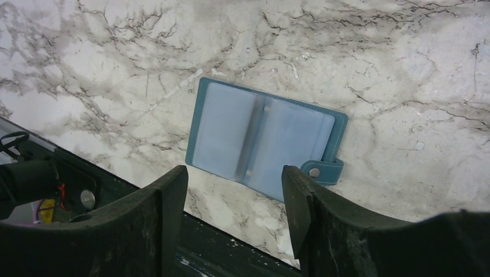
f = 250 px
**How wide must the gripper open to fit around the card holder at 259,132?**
~9.9cm

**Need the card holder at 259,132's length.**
~16.3cm

